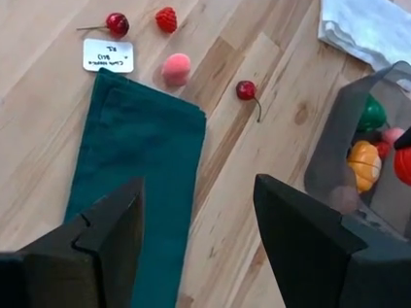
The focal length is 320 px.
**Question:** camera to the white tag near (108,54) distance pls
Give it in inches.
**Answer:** 12.8 in

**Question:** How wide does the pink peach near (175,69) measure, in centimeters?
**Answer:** 3.1 cm

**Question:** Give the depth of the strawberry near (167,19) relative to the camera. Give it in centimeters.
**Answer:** 33.9 cm

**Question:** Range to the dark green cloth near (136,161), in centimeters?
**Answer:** 31.5 cm

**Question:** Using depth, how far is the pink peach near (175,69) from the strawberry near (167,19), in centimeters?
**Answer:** 5.8 cm

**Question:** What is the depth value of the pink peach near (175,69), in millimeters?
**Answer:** 327 mm

